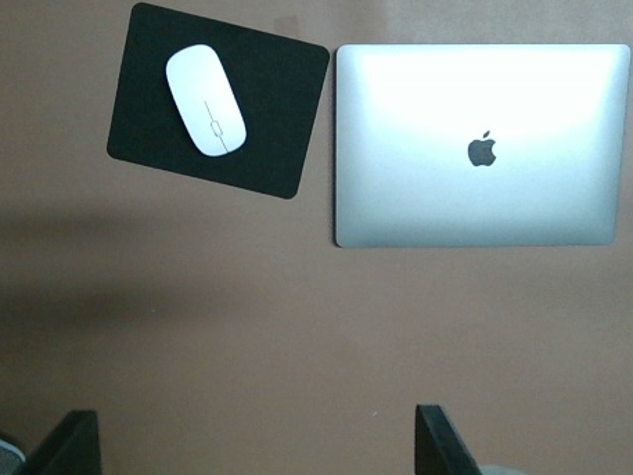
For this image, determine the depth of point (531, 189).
That's 22.8 inches.
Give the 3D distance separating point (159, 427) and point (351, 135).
About 15.7 inches.
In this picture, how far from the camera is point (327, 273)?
About 23.4 inches from the camera.
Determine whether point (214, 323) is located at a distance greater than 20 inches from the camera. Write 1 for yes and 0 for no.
1
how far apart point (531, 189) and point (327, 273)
Approximately 9.3 inches.
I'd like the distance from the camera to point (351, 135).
22.0 inches or so.
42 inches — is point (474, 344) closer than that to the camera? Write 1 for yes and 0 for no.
1
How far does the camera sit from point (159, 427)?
24.6 inches from the camera.
